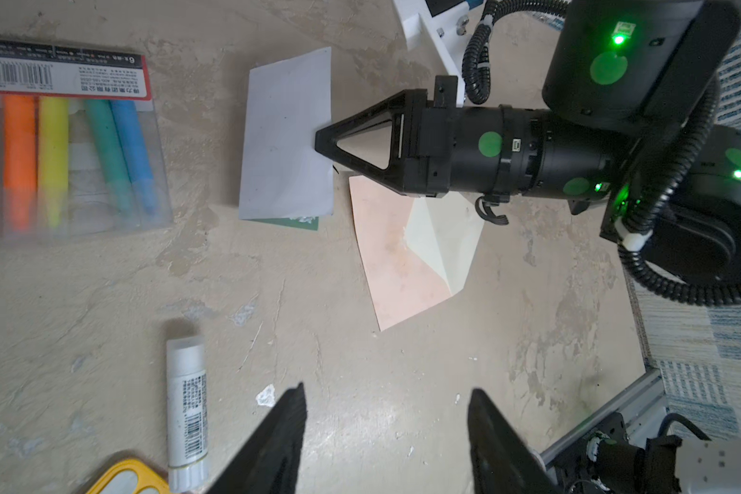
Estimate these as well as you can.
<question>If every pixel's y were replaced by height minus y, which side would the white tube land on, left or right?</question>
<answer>left</answer>
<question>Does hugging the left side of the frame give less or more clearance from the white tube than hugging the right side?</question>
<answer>less</answer>
